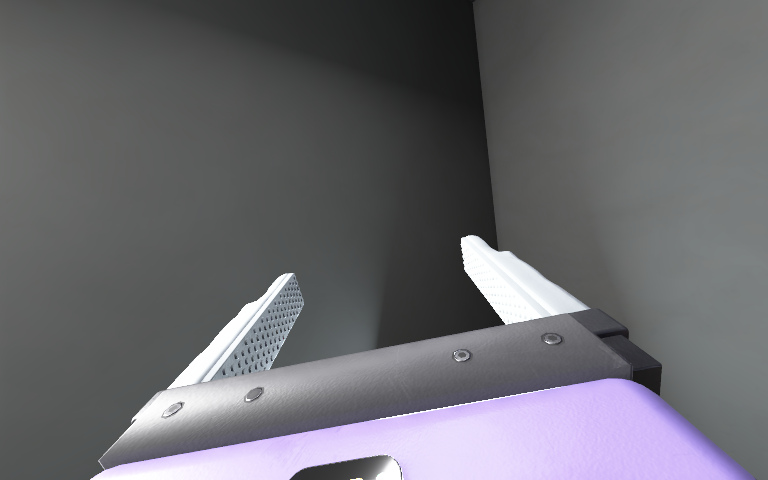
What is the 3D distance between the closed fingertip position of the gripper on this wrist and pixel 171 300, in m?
1.005

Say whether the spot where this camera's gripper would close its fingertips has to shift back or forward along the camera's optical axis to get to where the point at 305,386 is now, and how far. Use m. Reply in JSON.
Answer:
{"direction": "back", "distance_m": 0.119}

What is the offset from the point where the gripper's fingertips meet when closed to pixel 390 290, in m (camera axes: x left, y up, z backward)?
(-0.038, -0.256, -1.333)

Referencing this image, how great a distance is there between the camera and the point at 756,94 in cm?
124.9

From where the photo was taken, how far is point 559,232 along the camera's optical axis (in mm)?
1943

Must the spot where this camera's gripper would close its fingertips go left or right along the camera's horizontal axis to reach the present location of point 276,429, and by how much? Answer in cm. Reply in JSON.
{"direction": "left", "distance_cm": 1.9}

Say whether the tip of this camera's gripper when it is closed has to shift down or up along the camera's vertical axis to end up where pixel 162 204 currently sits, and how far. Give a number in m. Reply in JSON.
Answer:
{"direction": "up", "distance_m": 0.135}

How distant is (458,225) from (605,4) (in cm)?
147.2

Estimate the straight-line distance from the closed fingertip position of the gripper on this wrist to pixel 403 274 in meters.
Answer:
1.415

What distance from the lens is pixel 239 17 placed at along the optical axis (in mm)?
1039

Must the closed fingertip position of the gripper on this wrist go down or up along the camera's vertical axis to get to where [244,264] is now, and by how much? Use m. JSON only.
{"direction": "down", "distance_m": 0.071}

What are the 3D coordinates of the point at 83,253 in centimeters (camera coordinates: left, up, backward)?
(83.8, -3.8, -77.2)

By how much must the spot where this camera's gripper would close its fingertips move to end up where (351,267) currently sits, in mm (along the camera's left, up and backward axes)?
(156, -113, -1169)

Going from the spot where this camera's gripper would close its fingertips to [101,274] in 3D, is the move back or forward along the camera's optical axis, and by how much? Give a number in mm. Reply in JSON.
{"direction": "forward", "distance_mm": 610}

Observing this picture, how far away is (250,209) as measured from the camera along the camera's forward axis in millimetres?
1056

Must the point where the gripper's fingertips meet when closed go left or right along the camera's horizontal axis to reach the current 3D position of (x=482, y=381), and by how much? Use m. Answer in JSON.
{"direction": "right", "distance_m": 0.023}

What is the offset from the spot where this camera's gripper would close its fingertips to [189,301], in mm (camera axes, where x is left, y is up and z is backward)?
(649, -185, -744)

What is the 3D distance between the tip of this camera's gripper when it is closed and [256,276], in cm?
101.6

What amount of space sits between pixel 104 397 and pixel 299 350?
23.04 inches

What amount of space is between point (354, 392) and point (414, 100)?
1830 millimetres
